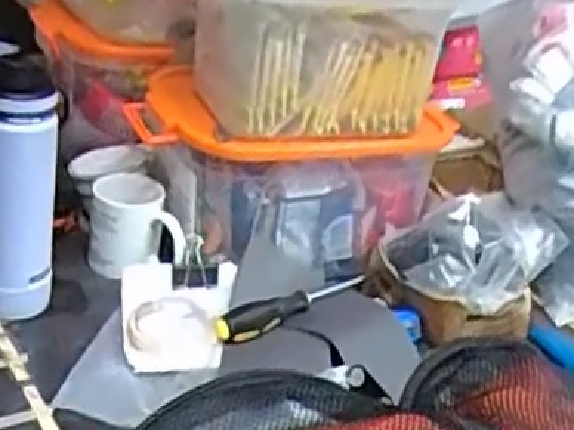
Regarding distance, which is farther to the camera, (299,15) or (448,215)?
(448,215)

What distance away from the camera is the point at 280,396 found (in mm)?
422

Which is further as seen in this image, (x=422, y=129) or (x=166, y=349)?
(x=422, y=129)

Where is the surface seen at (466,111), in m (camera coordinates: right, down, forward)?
(0.270, -0.156, 1.402)

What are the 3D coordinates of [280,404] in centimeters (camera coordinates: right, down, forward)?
(-0.3, 8.5, 42.0)

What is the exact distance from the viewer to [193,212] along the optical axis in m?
1.044

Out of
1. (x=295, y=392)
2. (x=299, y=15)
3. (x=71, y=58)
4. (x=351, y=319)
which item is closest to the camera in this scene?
(x=295, y=392)

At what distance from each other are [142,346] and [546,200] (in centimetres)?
48.6

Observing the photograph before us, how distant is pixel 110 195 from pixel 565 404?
74.4 centimetres

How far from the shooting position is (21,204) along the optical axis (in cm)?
101.0

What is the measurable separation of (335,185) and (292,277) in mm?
115

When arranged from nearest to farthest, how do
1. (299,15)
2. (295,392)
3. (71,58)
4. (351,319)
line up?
(295,392) → (299,15) → (351,319) → (71,58)

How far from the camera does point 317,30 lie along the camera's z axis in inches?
35.81

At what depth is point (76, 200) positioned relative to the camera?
116.3 centimetres

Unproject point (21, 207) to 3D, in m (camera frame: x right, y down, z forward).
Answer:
(-0.288, -0.008, 1.011)

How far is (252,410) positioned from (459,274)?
59.5 cm

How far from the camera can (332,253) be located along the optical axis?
1.094 meters

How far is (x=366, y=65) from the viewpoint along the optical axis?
95.0 centimetres

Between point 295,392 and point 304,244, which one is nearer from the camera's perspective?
point 295,392

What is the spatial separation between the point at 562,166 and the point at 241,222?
0.370 metres

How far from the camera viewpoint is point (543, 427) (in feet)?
1.238

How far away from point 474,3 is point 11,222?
0.693 meters

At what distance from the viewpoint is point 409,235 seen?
1026 millimetres
